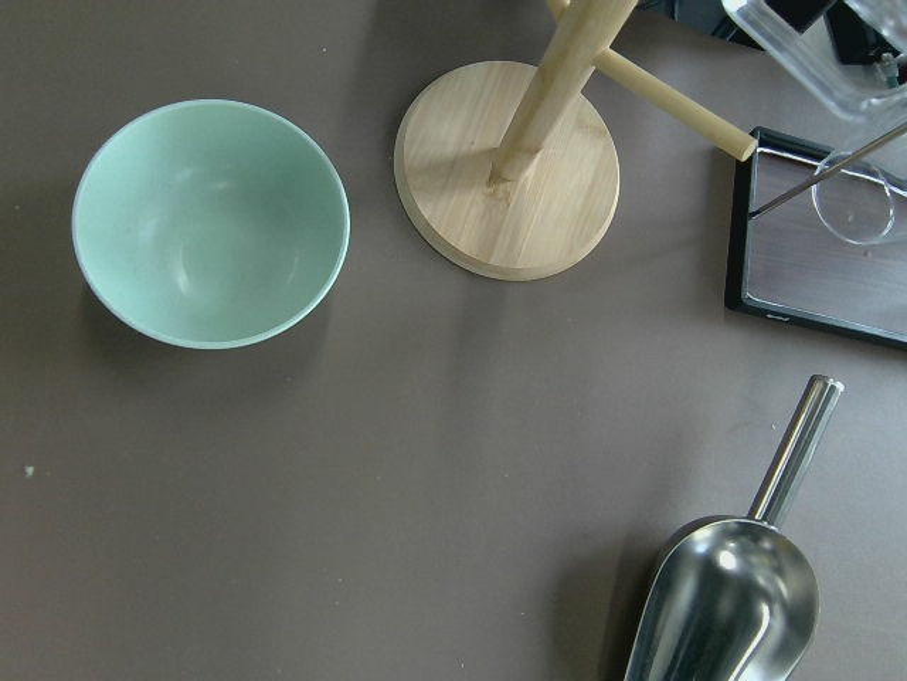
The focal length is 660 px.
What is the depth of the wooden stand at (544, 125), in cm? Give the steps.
Real span ≈ 12.9 cm
Opposite edges: (501, 62), (610, 222)
Span in pixels = sqrt((610 - 501)^2 + (222 - 62)^2) = 194 px
Distance = focal length * real span / span in pixels = 660 * 12.9 / 194 = 43.9 cm
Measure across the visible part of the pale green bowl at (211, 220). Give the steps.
Real span ≈ 13.4 cm
Opposite edges: (71, 224), (349, 224)
Span in pixels = 349 - 71 = 278 px
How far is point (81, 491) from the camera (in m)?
0.35
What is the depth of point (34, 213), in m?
0.37
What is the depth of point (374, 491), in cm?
37.6
